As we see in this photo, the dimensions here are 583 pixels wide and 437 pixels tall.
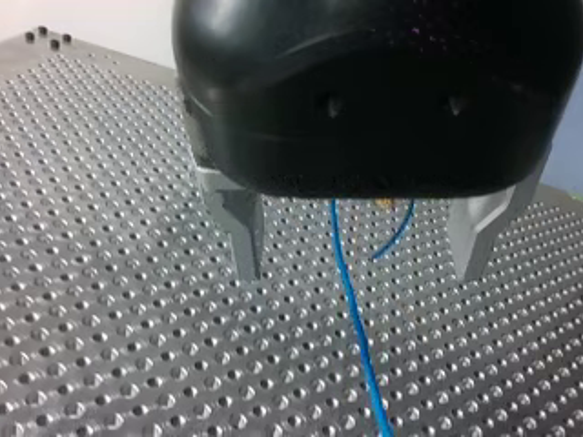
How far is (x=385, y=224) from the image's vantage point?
513 millimetres

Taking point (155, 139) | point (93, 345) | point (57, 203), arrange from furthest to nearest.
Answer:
point (155, 139) → point (57, 203) → point (93, 345)

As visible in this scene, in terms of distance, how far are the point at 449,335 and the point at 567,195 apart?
38.1 centimetres

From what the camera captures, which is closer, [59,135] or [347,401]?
[347,401]

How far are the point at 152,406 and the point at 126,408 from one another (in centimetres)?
1.3

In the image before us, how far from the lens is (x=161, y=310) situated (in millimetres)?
355

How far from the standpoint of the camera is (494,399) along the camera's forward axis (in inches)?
14.02

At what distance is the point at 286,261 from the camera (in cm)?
43.0

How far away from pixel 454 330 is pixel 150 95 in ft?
1.355

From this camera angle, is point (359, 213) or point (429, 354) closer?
point (429, 354)

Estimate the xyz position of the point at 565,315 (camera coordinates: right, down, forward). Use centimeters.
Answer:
(23.2, 8.3, 45.9)

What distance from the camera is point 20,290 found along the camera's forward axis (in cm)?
34.1

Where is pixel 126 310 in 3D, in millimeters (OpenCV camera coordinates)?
(-102, 57, 348)

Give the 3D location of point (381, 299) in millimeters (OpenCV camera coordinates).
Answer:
(69, 62, 420)

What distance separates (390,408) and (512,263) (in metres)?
0.243

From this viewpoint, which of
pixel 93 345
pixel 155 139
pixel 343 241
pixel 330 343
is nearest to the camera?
pixel 93 345

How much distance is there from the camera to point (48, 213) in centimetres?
41.1

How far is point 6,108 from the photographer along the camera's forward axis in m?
0.522

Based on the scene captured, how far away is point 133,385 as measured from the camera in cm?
30.4

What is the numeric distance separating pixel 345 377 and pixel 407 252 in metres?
0.173

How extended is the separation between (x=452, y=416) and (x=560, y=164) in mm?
756

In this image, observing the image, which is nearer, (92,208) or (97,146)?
(92,208)

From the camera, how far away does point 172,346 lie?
1.090 ft
